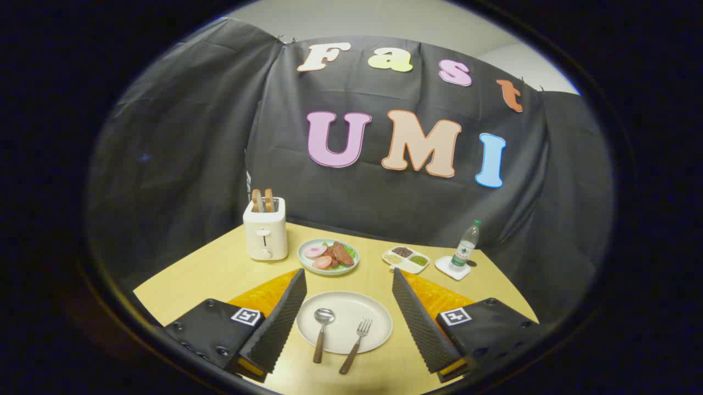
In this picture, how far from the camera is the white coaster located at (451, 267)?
59.3 cm.
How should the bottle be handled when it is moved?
Grip it gently and keep it upright.
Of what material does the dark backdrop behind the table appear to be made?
Black fabric
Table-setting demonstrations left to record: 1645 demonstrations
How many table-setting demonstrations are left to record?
There are 1645 demonstrations left to record.
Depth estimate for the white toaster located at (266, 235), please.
46.0 cm.
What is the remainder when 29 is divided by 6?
The remainder is 5.
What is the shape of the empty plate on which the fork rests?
The empty plate is round.
